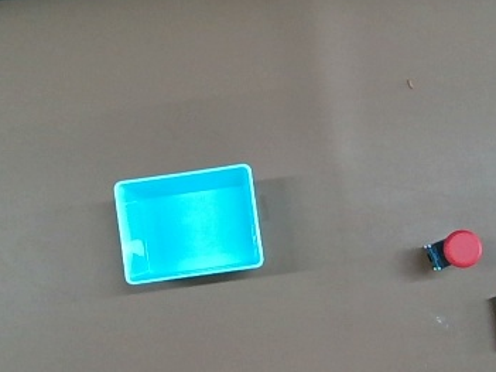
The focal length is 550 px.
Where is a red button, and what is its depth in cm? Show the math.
Pixel: (462, 248)
Endpoints: (447, 256), (480, 240)
Apparent span = sqrt((480 - 447)^2 + (256 - 240)^2) = 37 px
Physical span: about 3.8 cm
Distance from the camera = focal length * physical span / apparent span = 550 * 3.8 / 37 = 56.5 cm
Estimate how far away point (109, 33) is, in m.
0.64
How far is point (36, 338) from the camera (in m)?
0.63
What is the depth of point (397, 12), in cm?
63.9
